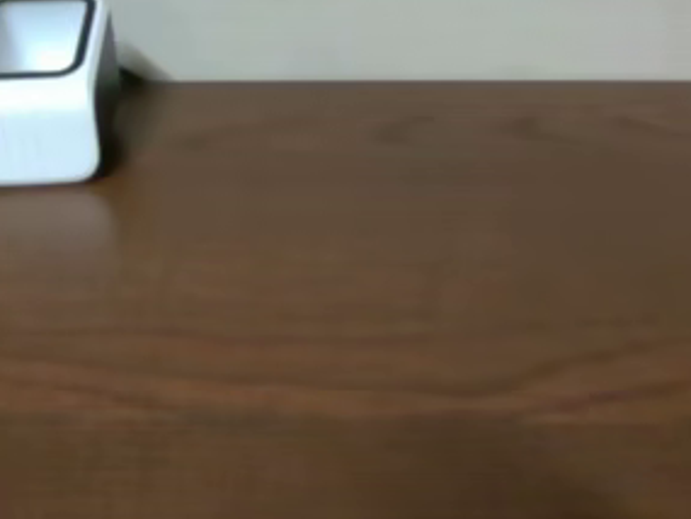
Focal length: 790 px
Between the point at (323, 309) and the point at (168, 149), how much farther out is the latter in centimeters? A rough figure will do. Digits only.
14
Please tell me the depth of the point at (299, 204) as seen from the camera. Measure in centimeters. A rough figure will do. Digits only.
46
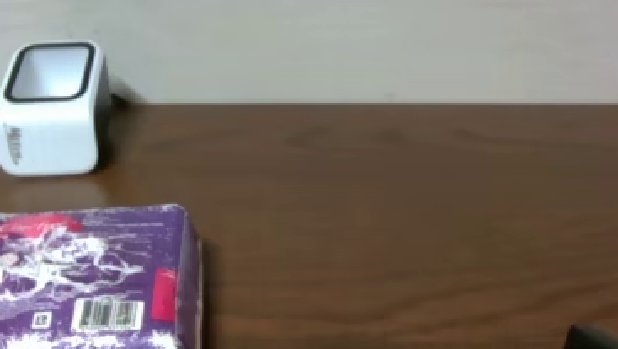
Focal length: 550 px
Between the point at (586, 316) and the point at (349, 240), how much farther out is the latter in centimeters? A rough figure will do. Digits only.
6
Please tell me the depth of the point at (292, 125) as seen from the camera. Measure in centimeters. A rough figure will do. Digits only.
56
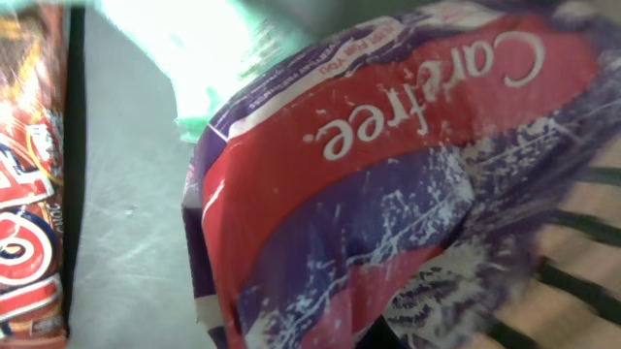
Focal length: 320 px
Please tell me the depth of the point at (74, 313) as seen from the camera. Measure in centimeters. A rough figure will do. Digits only.
16
